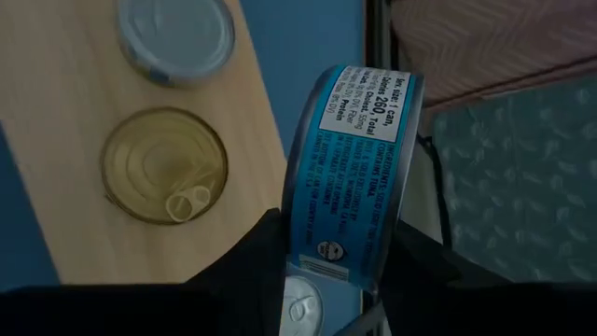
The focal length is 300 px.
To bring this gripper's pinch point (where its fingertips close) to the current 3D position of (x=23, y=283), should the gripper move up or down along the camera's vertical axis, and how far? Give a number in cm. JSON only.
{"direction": "down", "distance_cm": 6.6}

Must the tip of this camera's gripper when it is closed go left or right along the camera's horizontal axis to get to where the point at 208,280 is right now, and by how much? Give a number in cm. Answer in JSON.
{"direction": "left", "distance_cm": 2.8}

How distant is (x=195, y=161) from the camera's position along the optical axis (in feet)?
0.740

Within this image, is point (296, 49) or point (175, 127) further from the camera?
point (296, 49)

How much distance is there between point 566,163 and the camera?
1.275 meters

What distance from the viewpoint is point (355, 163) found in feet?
0.270

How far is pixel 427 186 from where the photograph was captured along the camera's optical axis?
67.95 inches

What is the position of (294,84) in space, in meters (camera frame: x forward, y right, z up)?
(0.367, -0.008, 0.102)

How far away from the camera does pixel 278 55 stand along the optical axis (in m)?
0.358

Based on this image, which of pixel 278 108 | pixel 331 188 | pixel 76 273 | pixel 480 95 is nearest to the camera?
pixel 331 188

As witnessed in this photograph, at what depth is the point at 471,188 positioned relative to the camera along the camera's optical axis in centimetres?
160.3

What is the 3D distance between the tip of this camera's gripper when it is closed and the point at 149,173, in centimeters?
15.2

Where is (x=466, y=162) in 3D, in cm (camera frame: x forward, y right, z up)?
(161.5, 88.5, 3.3)

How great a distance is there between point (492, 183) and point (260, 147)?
1584 mm

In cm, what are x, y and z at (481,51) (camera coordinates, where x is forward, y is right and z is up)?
(144.3, 86.5, 56.0)

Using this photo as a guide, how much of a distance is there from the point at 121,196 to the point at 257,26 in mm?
242

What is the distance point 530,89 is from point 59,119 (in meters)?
1.751

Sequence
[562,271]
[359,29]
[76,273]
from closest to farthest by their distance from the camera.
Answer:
[76,273] < [359,29] < [562,271]

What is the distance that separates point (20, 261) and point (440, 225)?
186.7cm

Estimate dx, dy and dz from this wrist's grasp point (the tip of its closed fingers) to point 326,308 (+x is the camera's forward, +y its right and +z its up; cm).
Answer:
(26.2, 2.0, -15.2)

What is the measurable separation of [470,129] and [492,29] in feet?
1.576

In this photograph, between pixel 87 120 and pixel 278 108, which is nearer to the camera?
pixel 87 120

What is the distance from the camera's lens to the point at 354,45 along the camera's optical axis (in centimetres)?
42.7

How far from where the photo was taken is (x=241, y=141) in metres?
0.279

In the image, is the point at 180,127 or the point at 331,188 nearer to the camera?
the point at 331,188

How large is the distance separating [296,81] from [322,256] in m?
0.309

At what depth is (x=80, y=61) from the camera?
21.4 cm
